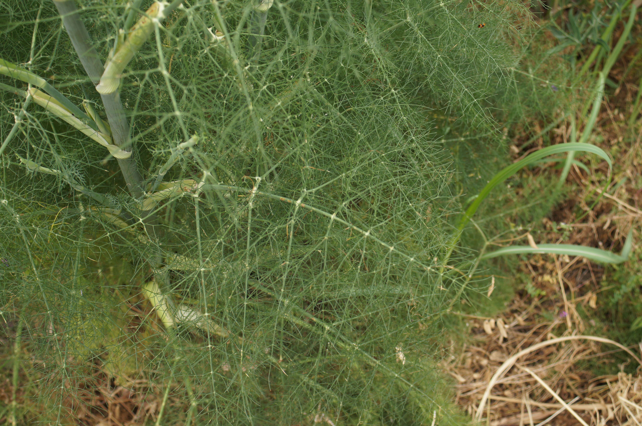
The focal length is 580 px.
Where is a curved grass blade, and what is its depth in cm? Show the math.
Position in the image: (515, 169)
Edge pixels: (443, 260), (590, 144)
Span in pixels = √((590 - 443)² + (260 - 144)²) = 187 px
Real span ≈ 18.0 cm
Depth = focal length × real span / span in pixels = 580 × 18.0 / 187 = 55.8 cm
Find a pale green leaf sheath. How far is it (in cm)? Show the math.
Position in the image: (77, 123)
Edge pixels: (30, 90), (128, 158)
Span in pixels = √((128 - 30)² + (158 - 90)²) = 119 px
Real span ≈ 8.5 cm
Depth = focal length × real span / span in pixels = 580 × 8.5 / 119 = 41.4 cm
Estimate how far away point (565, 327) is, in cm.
71.3
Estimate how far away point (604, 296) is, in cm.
72.2
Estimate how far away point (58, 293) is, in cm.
46.9
